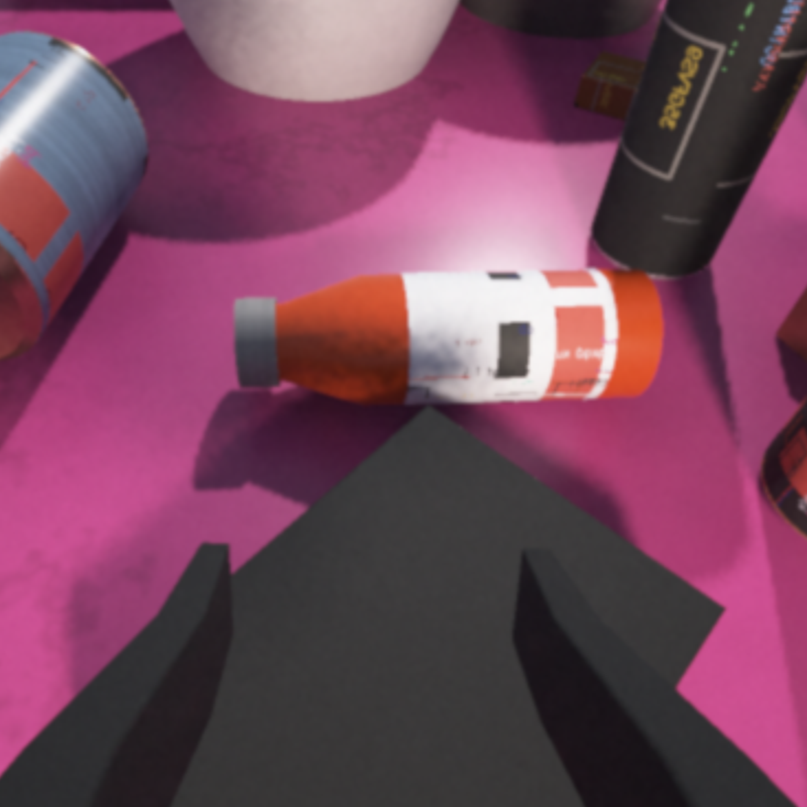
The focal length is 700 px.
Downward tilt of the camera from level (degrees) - 49°
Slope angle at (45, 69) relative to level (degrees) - 23°
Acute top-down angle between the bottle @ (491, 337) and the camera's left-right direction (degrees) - 6°
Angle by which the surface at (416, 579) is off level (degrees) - 0°
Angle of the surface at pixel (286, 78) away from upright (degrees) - 24°
